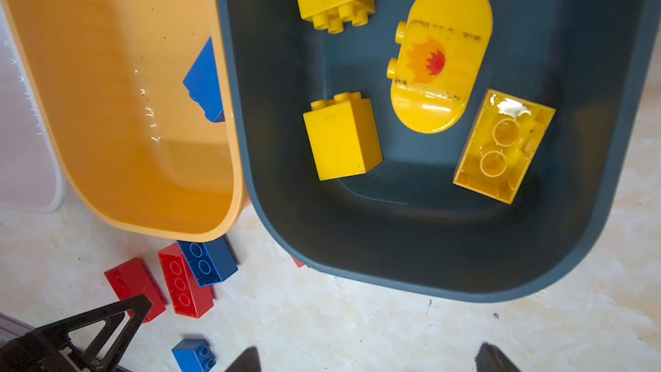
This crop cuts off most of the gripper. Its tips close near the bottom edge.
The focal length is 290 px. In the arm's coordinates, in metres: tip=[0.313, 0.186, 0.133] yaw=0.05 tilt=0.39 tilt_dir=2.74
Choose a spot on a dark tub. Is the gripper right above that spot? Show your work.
Dark tub: at (445, 253)
Going straight down, the gripper lands at: (408, 262)
Gap right in the image ≈ 0.017 m
Gap up in the image ≈ 0.000 m
Image right, in the arm's axes = (cos(yaw), sin(yaw)) = (cos(0.05), sin(0.05)) = (0.999, 0.050)
Image up, in the arm's axes = (-sin(yaw), cos(yaw)) = (-0.050, 0.999)
Move = gap right × image right + gap up × image up = 0.017 × (0.999, 0.050) + 0.000 × (-0.050, 0.999) = (0.017, 0.001) m
Goal = tip + move = (0.313, 0.186) + (0.017, 0.001) = (0.330, 0.187) m
Length of the move = √(0.017² + 0.001²) = 0.017 m
Lined up (within 0.02 m)? 0.017 < 0.02, so yes
